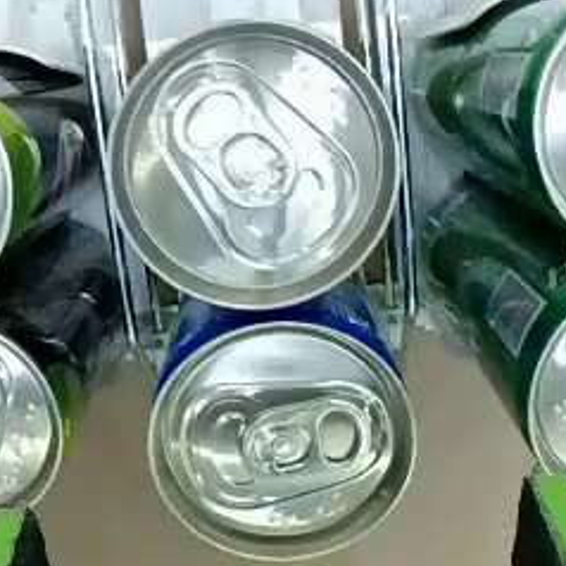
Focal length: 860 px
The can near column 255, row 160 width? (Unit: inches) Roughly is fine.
~2 in
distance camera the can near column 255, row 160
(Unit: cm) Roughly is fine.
~15 cm
